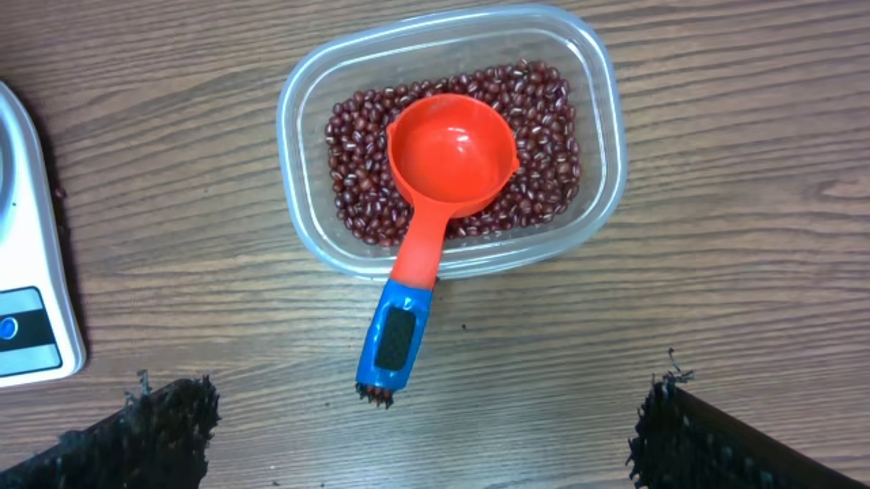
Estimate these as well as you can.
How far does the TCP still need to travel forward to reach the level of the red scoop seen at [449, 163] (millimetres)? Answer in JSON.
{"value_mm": 164}
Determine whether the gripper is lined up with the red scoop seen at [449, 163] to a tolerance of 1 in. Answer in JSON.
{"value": true}
